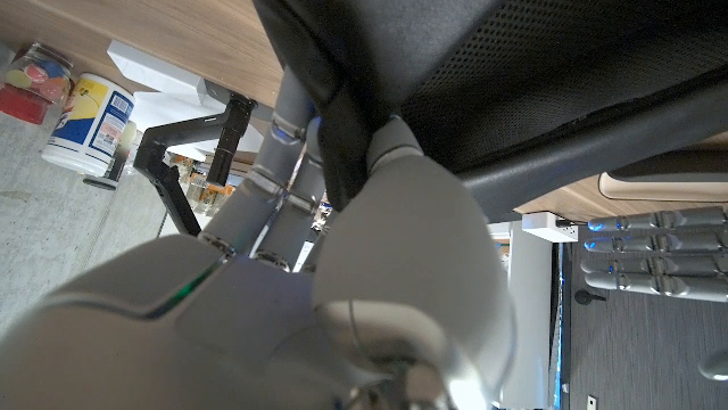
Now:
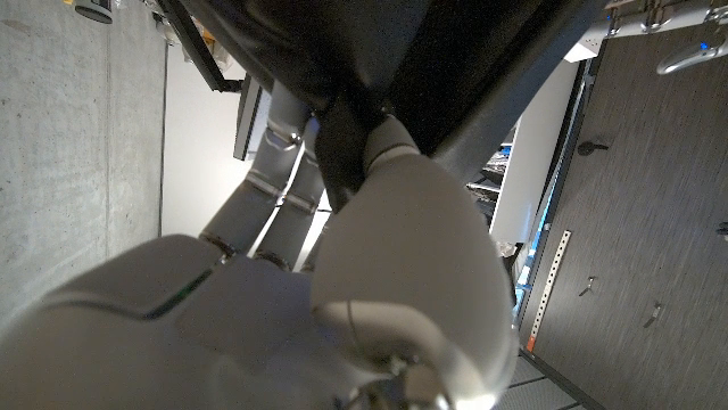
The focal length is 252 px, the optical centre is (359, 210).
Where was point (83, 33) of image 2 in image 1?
[90, 190]
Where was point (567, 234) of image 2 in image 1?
[591, 400]
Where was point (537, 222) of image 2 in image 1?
[552, 381]
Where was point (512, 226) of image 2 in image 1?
[526, 391]
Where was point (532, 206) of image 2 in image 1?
[543, 360]
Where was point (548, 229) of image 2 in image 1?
[568, 392]
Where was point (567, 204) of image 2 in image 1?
[580, 361]
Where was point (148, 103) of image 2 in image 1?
[139, 239]
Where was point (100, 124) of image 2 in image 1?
[72, 270]
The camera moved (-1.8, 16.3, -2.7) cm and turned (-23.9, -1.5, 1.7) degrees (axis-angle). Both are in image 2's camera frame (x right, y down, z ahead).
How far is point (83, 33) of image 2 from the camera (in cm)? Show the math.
Match in image 1: (90, 190)
Lens distortion: small, but non-square pixels can throw off triangulation
Depth by eye ~ 95.1 cm
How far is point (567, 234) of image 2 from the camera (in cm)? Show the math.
Match in image 1: (591, 400)
Lens distortion: small, but non-square pixels can throw off triangulation
Depth by eye ~ 180.7 cm
